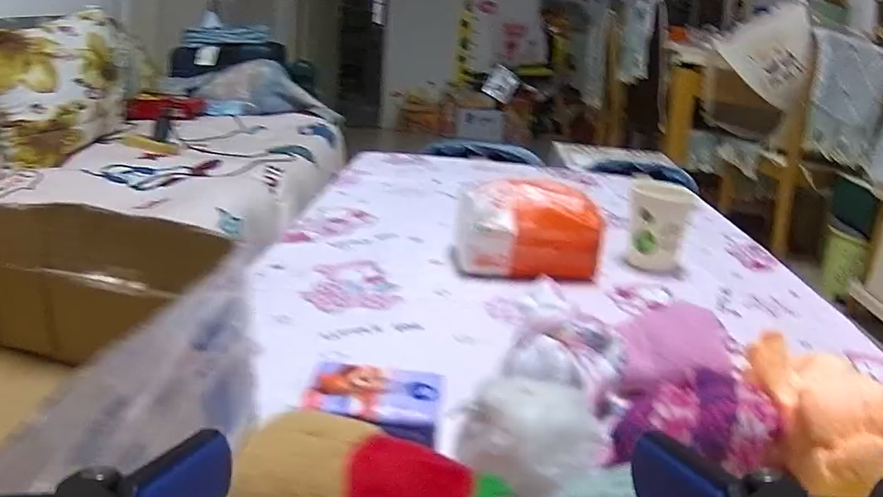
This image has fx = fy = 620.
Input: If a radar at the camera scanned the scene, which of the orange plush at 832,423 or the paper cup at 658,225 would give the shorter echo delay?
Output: the orange plush
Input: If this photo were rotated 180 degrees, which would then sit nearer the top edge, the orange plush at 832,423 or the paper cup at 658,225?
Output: the orange plush
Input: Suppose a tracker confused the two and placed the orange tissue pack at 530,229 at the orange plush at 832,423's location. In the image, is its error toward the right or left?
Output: right
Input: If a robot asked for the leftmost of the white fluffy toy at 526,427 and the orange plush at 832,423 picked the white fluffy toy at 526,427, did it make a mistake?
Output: no
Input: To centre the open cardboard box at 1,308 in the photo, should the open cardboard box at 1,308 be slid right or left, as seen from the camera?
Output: right
